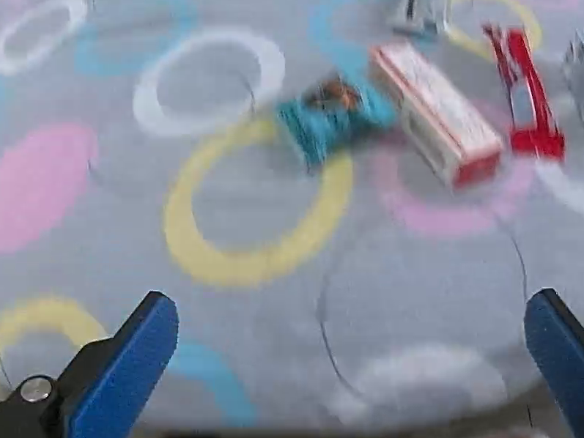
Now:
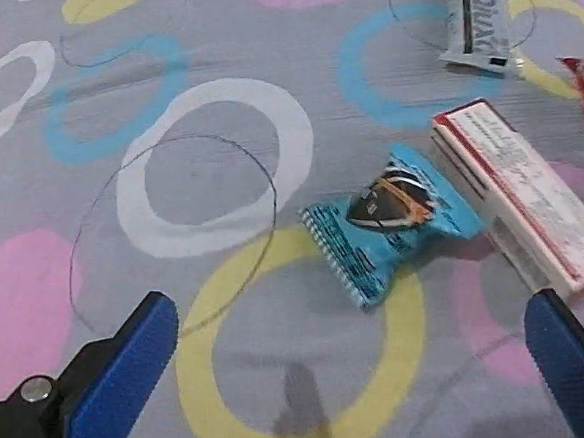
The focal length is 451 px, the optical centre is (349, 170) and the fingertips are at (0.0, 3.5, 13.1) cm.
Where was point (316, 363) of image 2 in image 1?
[269, 205]
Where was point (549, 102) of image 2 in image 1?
[470, 58]
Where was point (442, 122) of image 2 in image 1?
[376, 51]
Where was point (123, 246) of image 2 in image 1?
[136, 131]
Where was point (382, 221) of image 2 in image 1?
[324, 106]
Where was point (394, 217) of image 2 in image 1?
[333, 105]
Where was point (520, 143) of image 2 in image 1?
[434, 71]
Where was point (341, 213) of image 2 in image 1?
[298, 104]
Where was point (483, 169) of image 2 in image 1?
[402, 83]
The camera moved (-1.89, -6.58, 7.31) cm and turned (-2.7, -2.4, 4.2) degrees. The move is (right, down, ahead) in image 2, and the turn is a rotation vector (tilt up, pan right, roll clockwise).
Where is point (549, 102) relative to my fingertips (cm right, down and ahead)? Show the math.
Match in image 1: (470, 58)
Lens distortion: noticeable, but triangulation still works here
Corrected for the turn = (470, 58) rotated by (2.7, 2.4, -4.2) degrees = (483, 24)
Parallax in y = 24 - 102 = -78 px
Pixels from centre = 24 - 170 = -146 px
Depth = (focal length × move down - pixels from centre × move ahead) / parallax = (451 × (-6.58) - (-146) × 7.31) / (-78) = (-2967.58 - (-1067.26)) / (-78) = -1900.32 / (-78) = 24.4 cm
Right of the camera ≈ 11.7 cm
Down from the camera ≈ -3.9 cm
Offset = (right, down, depth) - fingertips = (11.7, -3.9, 24.4) - (0.0, 3.5, 13.1) = (11.7, -7.4, 11.3) cm
Between the fingers? no
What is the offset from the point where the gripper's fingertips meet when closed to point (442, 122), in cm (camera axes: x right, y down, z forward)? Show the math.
Match in image 1: (376, 51)
Lens distortion: small
Corrected for the turn = (376, 51) rotated by (2.7, 2.4, -4.2) degrees = (386, 25)
Parallax in y = 25 - 122 = -97 px
Pixels from centre = 25 - 170 = -145 px
Depth = (focal length × move down - pixels from centre × move ahead) / parallax = (451 × (-6.58) - (-145) × 7.31) / (-97) = (-2967.58 - (-1059.95)) / (-97) = -1907.63 / (-97) = 19.7 cm
Right of the camera = (x - centre x) × depth / focal length = (442 - 349) × 19.7 / 451 = 4.1 cm
Down from the camera = (y - centre y) × depth / focal length = (122 - 170) × 19.7 / 451 = -2.1 cm
Offset = (right, down, depth) - fingertips = (4.1, -2.1, 19.7) - (0.0, 3.5, 13.1) = (4.1, -5.6, 6.6) cm
Between the fingers? no
